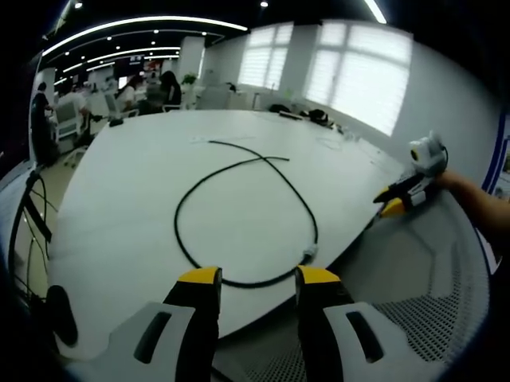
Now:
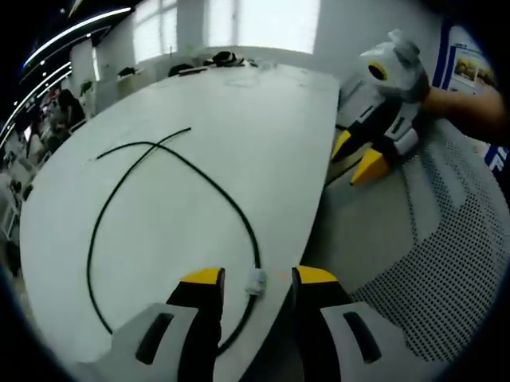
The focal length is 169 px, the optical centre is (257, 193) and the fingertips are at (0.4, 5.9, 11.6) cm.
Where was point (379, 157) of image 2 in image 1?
[400, 203]
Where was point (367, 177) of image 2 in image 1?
[391, 213]
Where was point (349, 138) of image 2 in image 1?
[387, 191]
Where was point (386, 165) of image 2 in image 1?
[403, 210]
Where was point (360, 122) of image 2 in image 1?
[396, 184]
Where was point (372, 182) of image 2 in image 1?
[396, 224]
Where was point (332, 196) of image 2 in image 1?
[368, 234]
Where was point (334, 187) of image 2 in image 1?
[371, 229]
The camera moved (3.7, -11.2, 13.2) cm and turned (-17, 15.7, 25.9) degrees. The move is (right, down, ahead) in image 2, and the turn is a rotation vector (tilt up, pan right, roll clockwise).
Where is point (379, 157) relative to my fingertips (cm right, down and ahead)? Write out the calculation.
Match in image 1: (400, 203)
Lens distortion: too large to triangulate
Depth by eye ≈ 14.2 cm
Right of the camera ≈ 12.9 cm
Down from the camera ≈ -3.7 cm
Offset = (right, down, depth) - fingertips = (12.9, -3.7, 14.2) - (0.4, 5.9, 11.6) = (12.5, -9.6, 2.6) cm
Between the fingers? no
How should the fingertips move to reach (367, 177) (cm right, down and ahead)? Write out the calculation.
Match in image 1: (391, 213)
Lens distortion: too large to triangulate
Depth by eye ≈ 15.9 cm
Right of the camera ≈ 12.3 cm
Down from the camera ≈ -1.8 cm
Offset = (right, down, depth) - fingertips = (12.3, -1.8, 15.9) - (0.4, 5.9, 11.6) = (11.9, -7.7, 4.3) cm
Between the fingers? no
